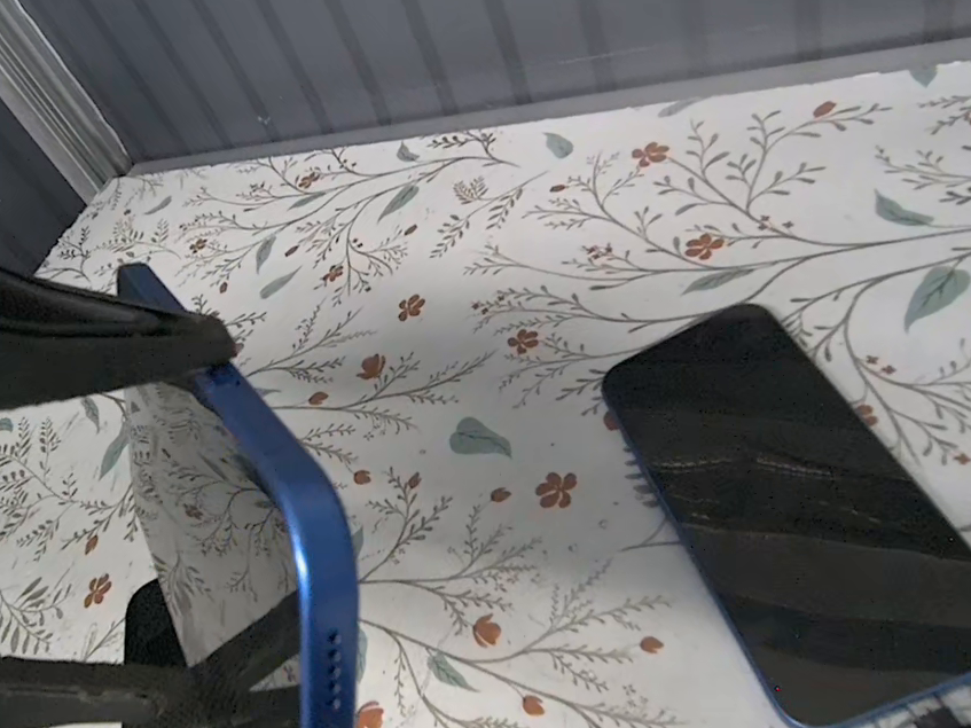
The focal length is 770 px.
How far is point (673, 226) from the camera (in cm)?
37.5
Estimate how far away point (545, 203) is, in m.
0.426
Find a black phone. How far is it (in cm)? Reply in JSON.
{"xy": [868, 610], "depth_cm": 23.2}
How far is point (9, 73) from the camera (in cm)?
68.7
